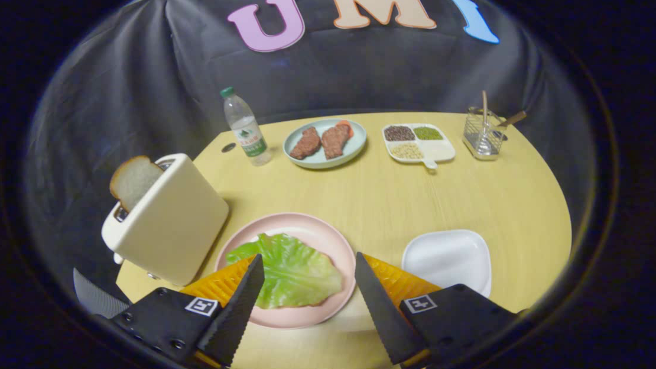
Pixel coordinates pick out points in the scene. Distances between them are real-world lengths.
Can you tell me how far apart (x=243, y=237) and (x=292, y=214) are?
0.318 ft

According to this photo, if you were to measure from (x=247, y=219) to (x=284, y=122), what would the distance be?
0.48 m

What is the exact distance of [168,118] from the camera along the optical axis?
585 mm

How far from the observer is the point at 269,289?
8.22 inches

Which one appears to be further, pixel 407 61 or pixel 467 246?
pixel 407 61

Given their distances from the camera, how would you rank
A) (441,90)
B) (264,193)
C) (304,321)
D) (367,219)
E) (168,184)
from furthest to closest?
(441,90) → (264,193) → (367,219) → (168,184) → (304,321)

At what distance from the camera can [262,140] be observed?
452 millimetres

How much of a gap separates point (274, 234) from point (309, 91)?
634 millimetres

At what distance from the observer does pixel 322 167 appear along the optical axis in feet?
1.35

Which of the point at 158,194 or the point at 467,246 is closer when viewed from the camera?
the point at 158,194

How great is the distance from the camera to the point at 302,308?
0.657ft

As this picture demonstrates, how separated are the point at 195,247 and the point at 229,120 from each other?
1.039 ft

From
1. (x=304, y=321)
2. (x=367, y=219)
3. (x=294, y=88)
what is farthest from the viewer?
(x=294, y=88)

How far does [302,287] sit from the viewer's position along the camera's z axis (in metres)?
0.21

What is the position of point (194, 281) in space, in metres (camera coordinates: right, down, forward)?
(-0.230, 0.198, 0.238)

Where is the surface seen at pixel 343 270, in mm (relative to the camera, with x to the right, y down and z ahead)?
(23, 131, 234)

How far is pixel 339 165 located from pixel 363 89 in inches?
16.62

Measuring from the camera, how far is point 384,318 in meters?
0.07

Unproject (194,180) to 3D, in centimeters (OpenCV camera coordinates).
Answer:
(-21.6, -0.6, 26.2)

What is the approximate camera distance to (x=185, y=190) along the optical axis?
0.790 feet

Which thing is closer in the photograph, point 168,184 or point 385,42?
point 168,184

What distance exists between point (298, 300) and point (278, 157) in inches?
15.77

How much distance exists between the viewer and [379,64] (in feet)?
1.78
